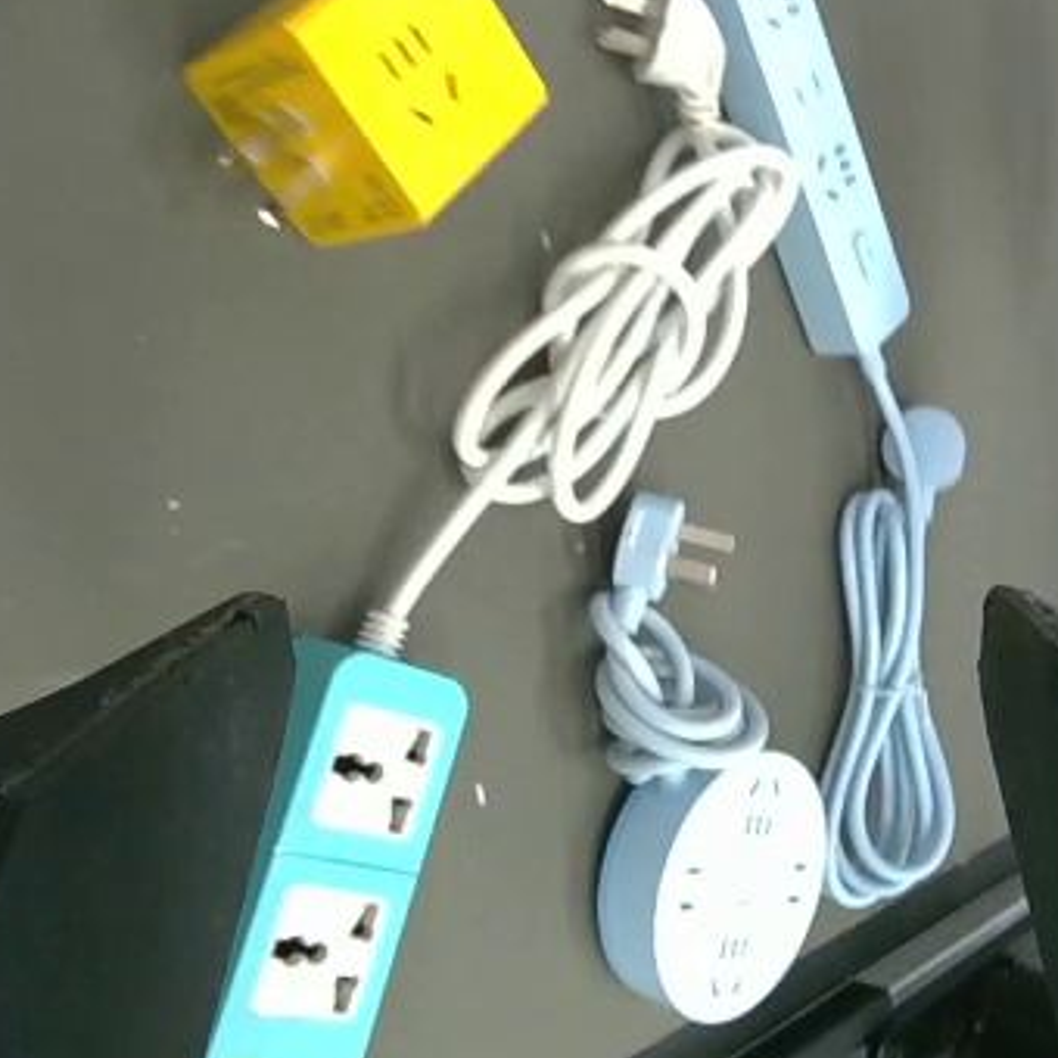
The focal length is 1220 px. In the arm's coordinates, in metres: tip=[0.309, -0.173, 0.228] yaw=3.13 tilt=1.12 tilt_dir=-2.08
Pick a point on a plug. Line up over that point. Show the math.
Plug: pixel (651, 546)
Where the gripper would land: (39, 568)
Gap right in the picture ≈ 0.190 m
Gap up in the picture ≈ 0.003 m
Picture right, in the arm's axes = (cos(yaw), sin(yaw)) = (cos(3.13), sin(3.13)) = (-1.000, 0.012)
Picture up, in the arm's axes = (-sin(yaw), cos(yaw)) = (-0.012, -1.000)
Move = gap right × picture right + gap up × picture up = 0.190 × (-1.000, 0.012) + 0.003 × (-0.012, -1.000) = (-0.190, -0.001) m
Goal = tip + move = (0.309, -0.173) + (-0.190, -0.001) = (0.119, -0.174) m
Length of the move = √((-0.190)² + (-0.001)²) = 0.190 m
Lined up to begin with (within 0.02 m)? 0.190 ≥ 0.02, so no
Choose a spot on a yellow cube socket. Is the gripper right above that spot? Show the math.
Yellow cube socket: pixel (368, 94)
Where the gripper would land: (39, 568)
Gap right in the picture ≈ 0.053 m
Gap up in the picture ≈ 0.116 m
Picture right, in the arm's axes = (cos(yaw), sin(yaw)) = (cos(3.13), sin(3.13)) = (-1.000, 0.012)
Picture up, in the arm's axes = (-sin(yaw), cos(yaw)) = (-0.012, -1.000)
Move = gap right × picture right + gap up × picture up = 0.053 × (-1.000, 0.012) + 0.116 × (-0.012, -1.000) = (-0.054, -0.115) m
Goal = tip + move = (0.309, -0.173) + (-0.054, -0.115) = (0.255, -0.288) m
Length of the move = √((-0.054)² + (-0.115)²) = 0.127 m
Lined up (within 0.02 m)? 0.127 ≥ 0.02, so no
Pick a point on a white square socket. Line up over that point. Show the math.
White square socket: pixel (318, 959)
Where the gripper would land: (39, 568)
Gap right in the picture ≈ 0.066 m
Gap up in the picture ≈ -0.107 m
Picture right, in the arm's axes = (cos(yaw), sin(yaw)) = (cos(3.13), sin(3.13)) = (-1.000, 0.012)
Picture up, in the arm's axes = (-sin(yaw), cos(yaw)) = (-0.012, -1.000)
Move = gap right × picture right + gap up × picture up = 0.066 × (-1.000, 0.012) + (-0.107) × (-0.012, -1.000) = (-0.065, 0.108) m
Goal = tip + move = (0.309, -0.173) + (-0.065, 0.108) = (0.244, -0.065) m
Length of the move = √((-0.065)² + 0.108²) = 0.126 m
Lined up to begin with (within 0.02 m)? 0.126 ≥ 0.02, so no
